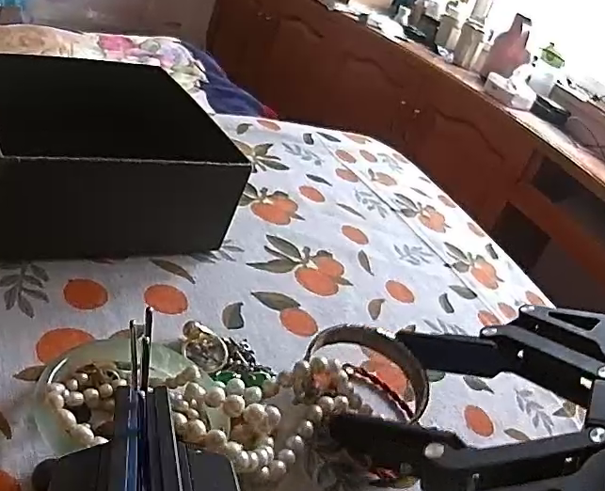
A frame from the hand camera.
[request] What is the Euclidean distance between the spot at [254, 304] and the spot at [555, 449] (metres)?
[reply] ~0.17 m
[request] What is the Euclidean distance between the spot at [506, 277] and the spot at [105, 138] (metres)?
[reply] ~0.33 m
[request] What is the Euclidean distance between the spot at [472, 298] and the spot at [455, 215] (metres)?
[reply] ~0.13 m
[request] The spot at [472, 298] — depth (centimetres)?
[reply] ~40 cm
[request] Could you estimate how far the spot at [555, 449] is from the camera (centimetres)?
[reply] ~18 cm
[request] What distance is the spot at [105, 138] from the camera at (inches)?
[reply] ~14 in
